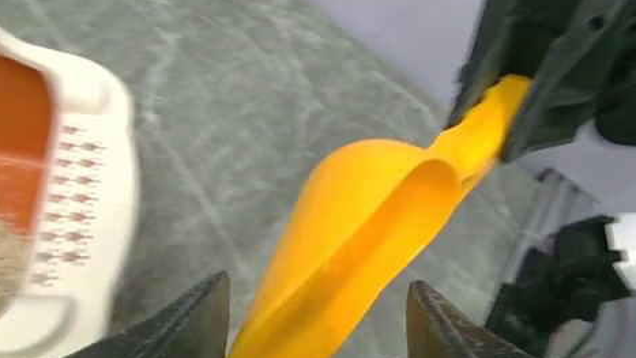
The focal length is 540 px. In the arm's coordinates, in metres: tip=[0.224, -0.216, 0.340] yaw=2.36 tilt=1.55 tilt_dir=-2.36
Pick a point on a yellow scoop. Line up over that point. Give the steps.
Yellow scoop: at (379, 196)
Going straight down, the gripper lands at: (298, 318)
Error right in the image ≈ 0.014 m
Error up in the image ≈ 0.031 m
Image right, in the arm's axes = (cos(yaw), sin(yaw)) = (cos(2.36), sin(2.36)) = (-0.710, 0.704)
Image up, in the arm's axes = (-sin(yaw), cos(yaw)) = (-0.704, -0.710)
Move = error right · image right + error up · image up = 0.014 · (-0.710, 0.704) + 0.031 · (-0.704, -0.710) = (-0.032, -0.012) m
Target = tip + move = (0.224, -0.216) + (-0.032, -0.012) = (0.192, -0.228) m
Distance to move = √((-0.032)² + (-0.012)²) = 0.034 m
Lined up to begin with (within 0.02 m)? 0.034 ≥ 0.02, so no
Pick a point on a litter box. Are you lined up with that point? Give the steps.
Litter box: at (19, 127)
Going straight down, the gripper lands at: (298, 318)
Error right in the image ≈ -0.188 m
Error up in the image ≈ 0.267 m
Image right, in the arm's axes = (cos(yaw), sin(yaw)) = (cos(2.36), sin(2.36)) = (-0.710, 0.704)
Image up, in the arm's axes = (-sin(yaw), cos(yaw)) = (-0.704, -0.710)
Move = error right · image right + error up · image up = -0.188 · (-0.710, 0.704) + 0.267 · (-0.704, -0.710) = (-0.054, -0.322) m
Target = tip + move = (0.224, -0.216) + (-0.054, -0.322) = (0.170, -0.538) m
Distance to move = √((-0.054)² + (-0.322)²) = 0.326 m
Lined up (within 0.02 m)? 0.326 ≥ 0.02, so no
